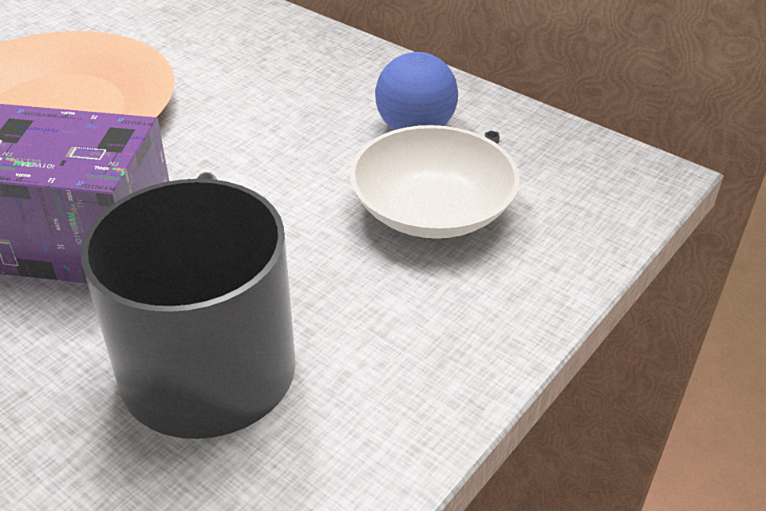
What's the range from the camera to the ball at <416, 92>?
The depth is 582 mm.
For this image, determine the depth of pixel <136, 247>.
Around 447 mm.
depth of the bowl at <434, 180> relative to the mug at <200, 344>, how much more
190 mm behind.
Is pixel <219, 221> farther from the camera than pixel <390, 69>?
No.
The bowl at <434, 180> to pixel <390, 69>, how far?
About 81 mm.
Quick one: pixel <32, 144> or pixel <191, 152>, which is farther out from the camera?
It's pixel <191, 152>.
